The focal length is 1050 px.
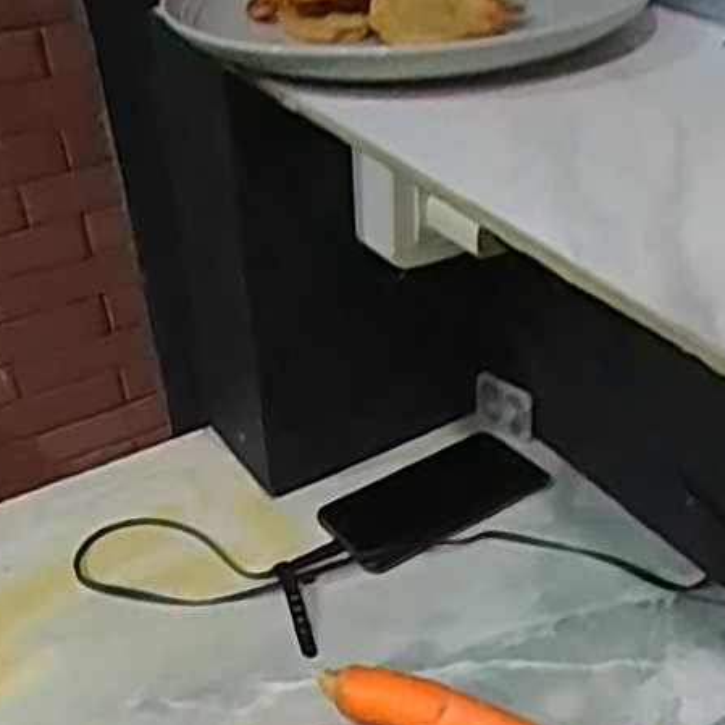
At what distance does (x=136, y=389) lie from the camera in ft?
5.618

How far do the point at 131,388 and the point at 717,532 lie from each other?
4.032ft

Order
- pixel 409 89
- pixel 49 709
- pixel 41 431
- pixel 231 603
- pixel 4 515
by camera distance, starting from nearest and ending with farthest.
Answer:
pixel 409 89 < pixel 49 709 < pixel 231 603 < pixel 4 515 < pixel 41 431

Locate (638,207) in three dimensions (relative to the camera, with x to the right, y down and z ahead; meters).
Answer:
(0.102, -0.057, 0.388)

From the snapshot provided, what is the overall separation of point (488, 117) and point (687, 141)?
8.9 cm

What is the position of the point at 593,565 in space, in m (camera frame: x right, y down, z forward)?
(0.149, 0.131, 0.667)

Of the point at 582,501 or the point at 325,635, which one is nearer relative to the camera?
the point at 325,635

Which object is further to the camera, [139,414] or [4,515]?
[139,414]

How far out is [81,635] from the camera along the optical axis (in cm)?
66.4

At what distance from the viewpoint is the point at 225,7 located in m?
0.618

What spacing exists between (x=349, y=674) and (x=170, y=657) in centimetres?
12.0

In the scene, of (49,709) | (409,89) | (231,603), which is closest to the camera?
(409,89)

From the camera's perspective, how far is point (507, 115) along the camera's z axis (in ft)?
1.576

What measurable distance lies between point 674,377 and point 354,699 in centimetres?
25.6

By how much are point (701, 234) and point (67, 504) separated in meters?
0.534

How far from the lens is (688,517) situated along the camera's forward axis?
0.661 metres

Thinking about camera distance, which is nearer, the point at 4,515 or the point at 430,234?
the point at 430,234

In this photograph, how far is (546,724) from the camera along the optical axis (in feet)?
1.883

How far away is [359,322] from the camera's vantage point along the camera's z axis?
2.501 ft

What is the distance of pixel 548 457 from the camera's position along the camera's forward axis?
2.498 feet

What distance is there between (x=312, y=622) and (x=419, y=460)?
167 mm

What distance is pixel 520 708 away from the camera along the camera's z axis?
1.927 ft

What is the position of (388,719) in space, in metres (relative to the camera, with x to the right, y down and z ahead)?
(0.014, 0.194, 0.562)
